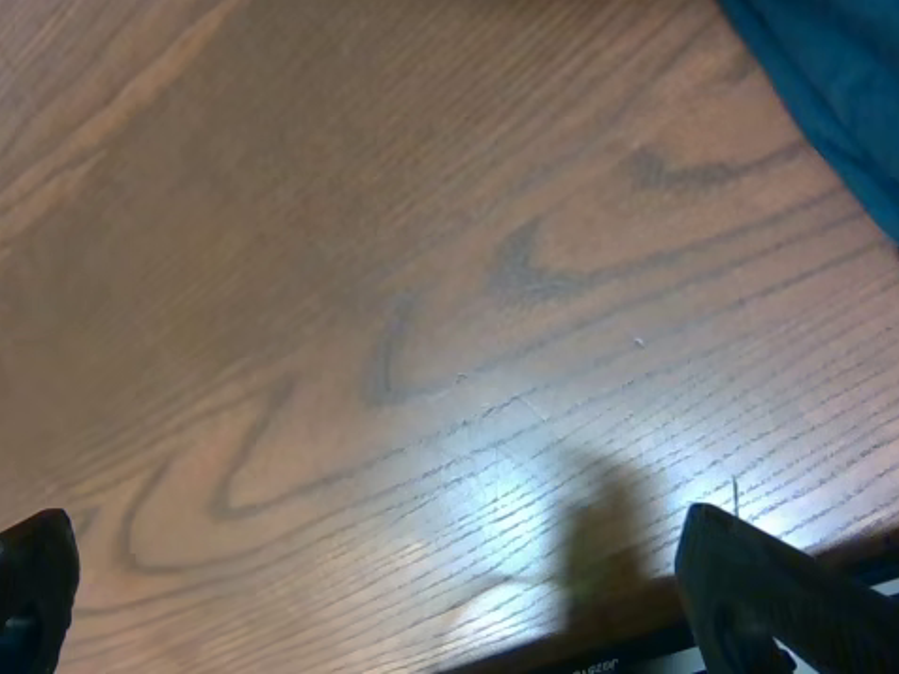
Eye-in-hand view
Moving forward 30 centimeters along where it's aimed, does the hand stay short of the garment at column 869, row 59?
No
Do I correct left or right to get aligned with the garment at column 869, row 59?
Right
